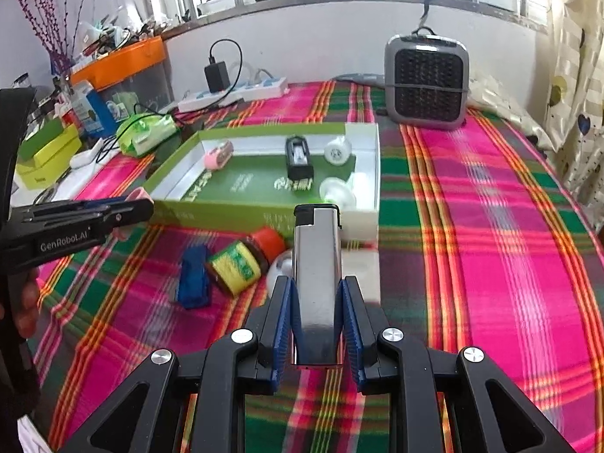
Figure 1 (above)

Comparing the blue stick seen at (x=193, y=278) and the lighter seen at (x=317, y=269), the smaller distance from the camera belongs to the lighter.
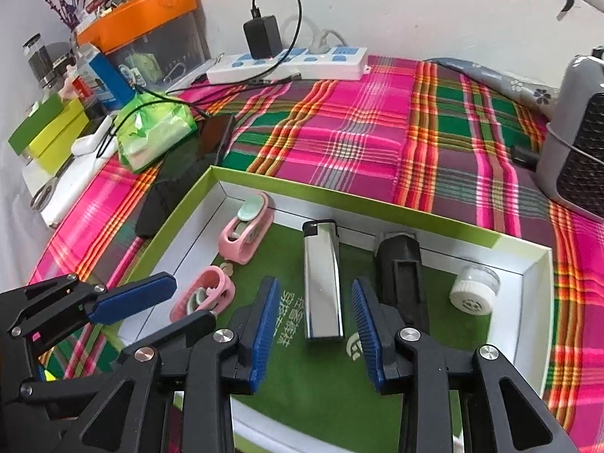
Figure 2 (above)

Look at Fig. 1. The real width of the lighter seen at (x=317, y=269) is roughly 0.021 m.
